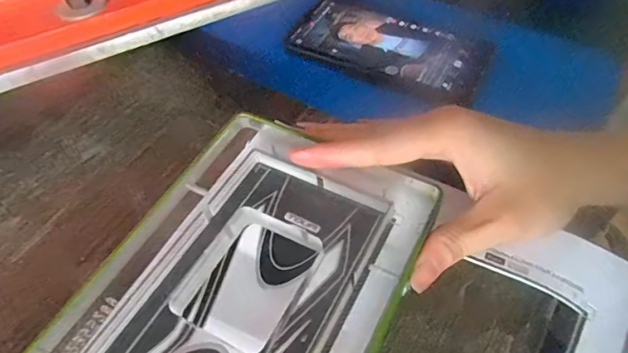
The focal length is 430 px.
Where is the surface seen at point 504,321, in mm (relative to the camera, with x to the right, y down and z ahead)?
(93, 71, 203)

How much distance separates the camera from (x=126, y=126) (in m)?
0.305

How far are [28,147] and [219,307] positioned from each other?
0.183 metres

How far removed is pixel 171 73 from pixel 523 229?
0.871 feet

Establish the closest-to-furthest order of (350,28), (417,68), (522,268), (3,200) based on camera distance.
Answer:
1. (522,268)
2. (3,200)
3. (417,68)
4. (350,28)

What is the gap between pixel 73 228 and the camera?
26.4 centimetres

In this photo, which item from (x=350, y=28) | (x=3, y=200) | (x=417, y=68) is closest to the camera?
(x=3, y=200)

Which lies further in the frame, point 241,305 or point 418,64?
point 418,64

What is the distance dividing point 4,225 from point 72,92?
0.358 feet

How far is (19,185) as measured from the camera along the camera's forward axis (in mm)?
284

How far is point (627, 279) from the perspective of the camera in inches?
8.24

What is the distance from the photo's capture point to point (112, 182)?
0.916 feet

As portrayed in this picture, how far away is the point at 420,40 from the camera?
347mm

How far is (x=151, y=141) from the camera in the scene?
295 mm

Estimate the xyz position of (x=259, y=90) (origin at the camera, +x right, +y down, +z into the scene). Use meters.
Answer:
(-0.039, -0.063, 0.321)

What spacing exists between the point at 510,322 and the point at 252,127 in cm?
18.2

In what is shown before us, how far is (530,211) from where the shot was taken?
0.207 metres

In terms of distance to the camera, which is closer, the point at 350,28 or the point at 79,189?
the point at 79,189

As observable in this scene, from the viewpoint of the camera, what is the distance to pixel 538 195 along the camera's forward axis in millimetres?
210

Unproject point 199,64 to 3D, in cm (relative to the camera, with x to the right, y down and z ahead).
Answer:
(-8.6, -8.5, 33.8)

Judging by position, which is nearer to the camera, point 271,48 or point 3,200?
point 3,200

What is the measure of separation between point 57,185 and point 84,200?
2.3 centimetres

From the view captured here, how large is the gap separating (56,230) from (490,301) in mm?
245
